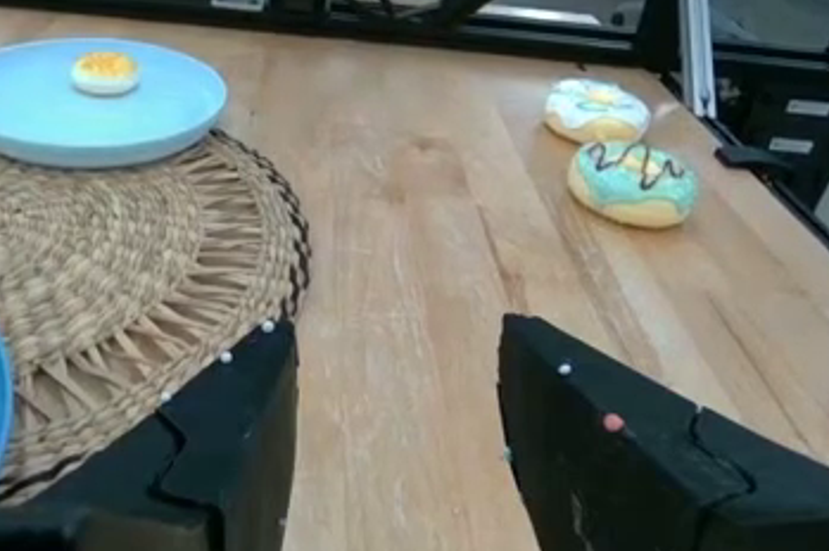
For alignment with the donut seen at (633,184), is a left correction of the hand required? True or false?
False.
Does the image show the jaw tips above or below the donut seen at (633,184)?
Below.
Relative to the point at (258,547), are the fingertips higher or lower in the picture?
Higher.
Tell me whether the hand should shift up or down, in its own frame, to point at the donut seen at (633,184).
Down.
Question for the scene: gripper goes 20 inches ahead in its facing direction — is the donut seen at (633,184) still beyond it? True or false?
False.
